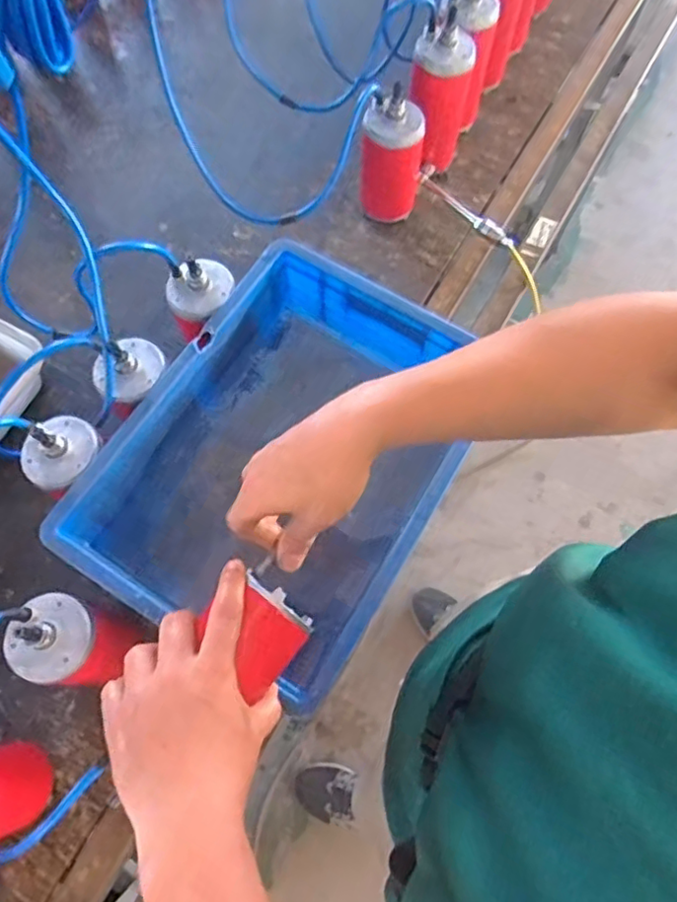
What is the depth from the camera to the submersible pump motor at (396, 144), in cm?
77.8
